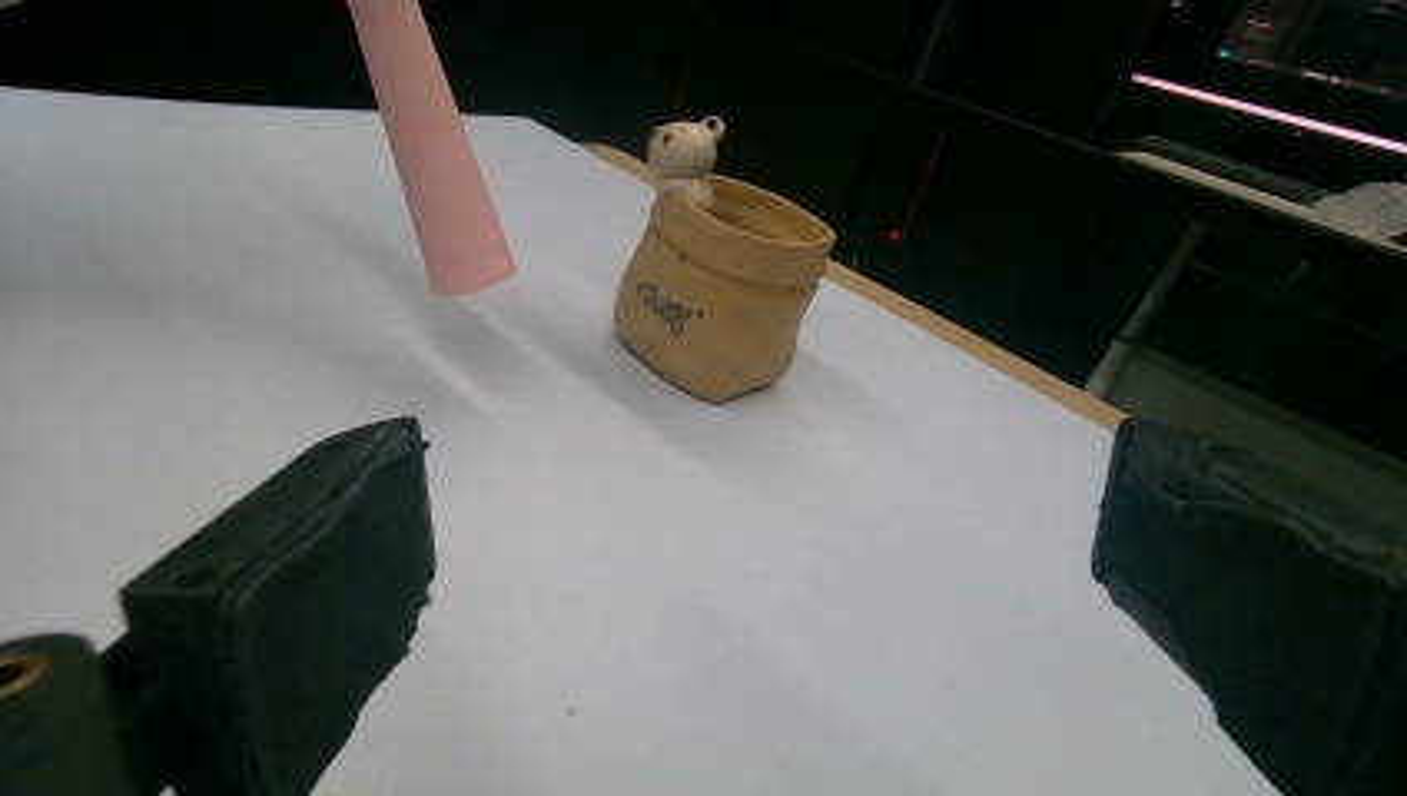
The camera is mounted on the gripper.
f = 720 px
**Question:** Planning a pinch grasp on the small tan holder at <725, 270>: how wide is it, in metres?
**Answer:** I'd say 0.075 metres.

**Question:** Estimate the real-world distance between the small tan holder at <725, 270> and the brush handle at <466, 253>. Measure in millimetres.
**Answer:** ~97 millimetres

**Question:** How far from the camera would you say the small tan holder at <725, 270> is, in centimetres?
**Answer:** About 28.1 centimetres from the camera.

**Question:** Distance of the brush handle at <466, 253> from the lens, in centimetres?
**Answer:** Close to 24.0 centimetres.

